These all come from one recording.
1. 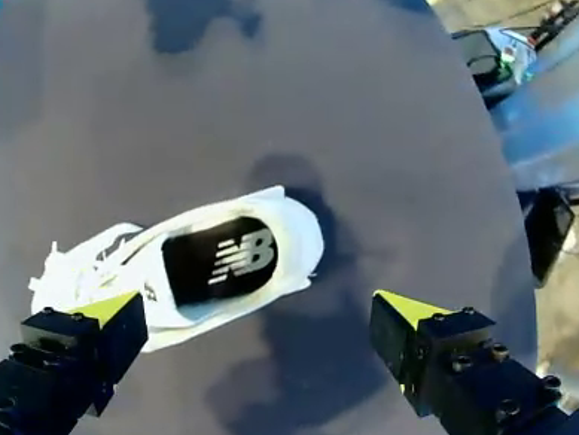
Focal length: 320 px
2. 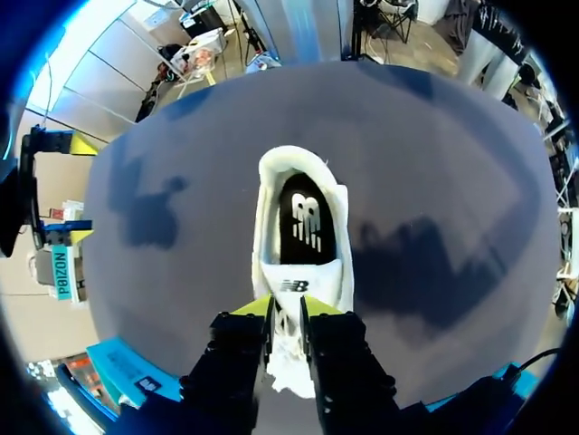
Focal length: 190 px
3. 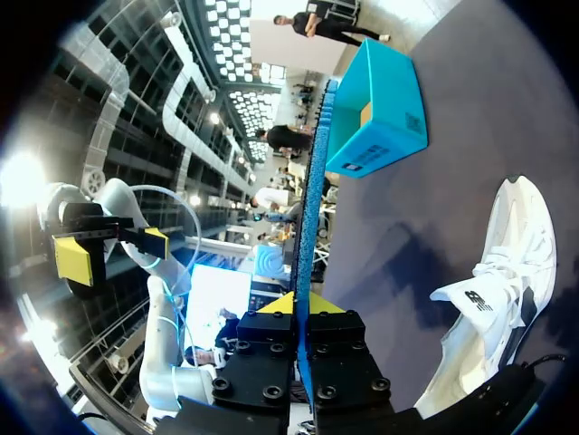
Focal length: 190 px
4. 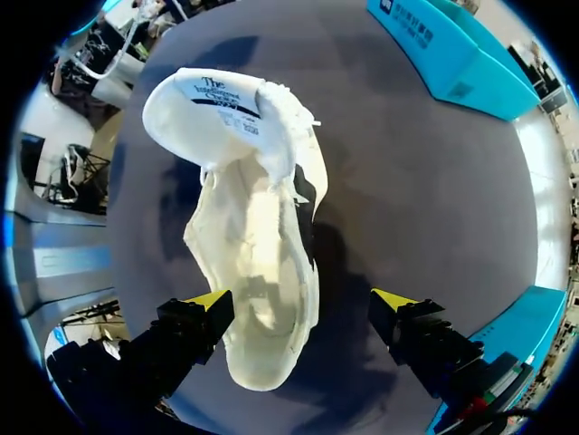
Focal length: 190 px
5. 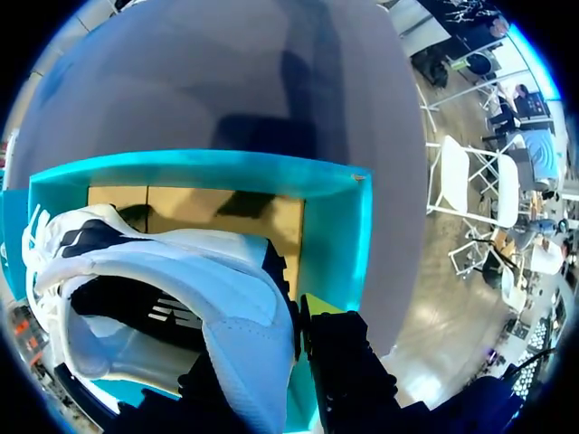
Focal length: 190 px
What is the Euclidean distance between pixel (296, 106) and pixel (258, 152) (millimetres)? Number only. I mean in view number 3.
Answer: 2539
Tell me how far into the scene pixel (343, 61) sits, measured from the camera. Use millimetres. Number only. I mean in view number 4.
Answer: 220
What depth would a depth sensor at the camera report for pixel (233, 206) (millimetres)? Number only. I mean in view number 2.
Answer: 260
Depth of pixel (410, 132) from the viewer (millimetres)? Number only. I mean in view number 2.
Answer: 213
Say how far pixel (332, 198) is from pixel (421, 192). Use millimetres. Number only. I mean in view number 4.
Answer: 117
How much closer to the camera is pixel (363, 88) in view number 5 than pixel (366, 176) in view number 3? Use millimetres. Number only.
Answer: 348
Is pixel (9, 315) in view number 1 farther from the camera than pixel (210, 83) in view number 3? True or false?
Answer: False.
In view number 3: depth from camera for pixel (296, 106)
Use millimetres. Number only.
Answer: 6260
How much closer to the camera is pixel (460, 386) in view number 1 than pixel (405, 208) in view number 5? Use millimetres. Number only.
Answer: 219
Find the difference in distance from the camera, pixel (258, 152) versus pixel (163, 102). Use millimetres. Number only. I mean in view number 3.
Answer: 3859
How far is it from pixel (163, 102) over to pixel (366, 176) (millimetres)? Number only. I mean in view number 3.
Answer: 6345
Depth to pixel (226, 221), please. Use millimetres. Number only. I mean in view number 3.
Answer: 7487
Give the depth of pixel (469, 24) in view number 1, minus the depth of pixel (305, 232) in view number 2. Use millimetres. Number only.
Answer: 909
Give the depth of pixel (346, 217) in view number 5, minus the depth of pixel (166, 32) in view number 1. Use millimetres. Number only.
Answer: -162
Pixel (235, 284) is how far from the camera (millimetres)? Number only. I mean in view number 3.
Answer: 1755
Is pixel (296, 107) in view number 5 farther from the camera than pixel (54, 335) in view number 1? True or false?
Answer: True.
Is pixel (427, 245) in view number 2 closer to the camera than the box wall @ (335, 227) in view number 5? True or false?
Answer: False.
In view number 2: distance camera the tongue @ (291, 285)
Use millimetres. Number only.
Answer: 116
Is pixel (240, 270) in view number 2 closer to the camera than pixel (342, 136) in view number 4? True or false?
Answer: False.
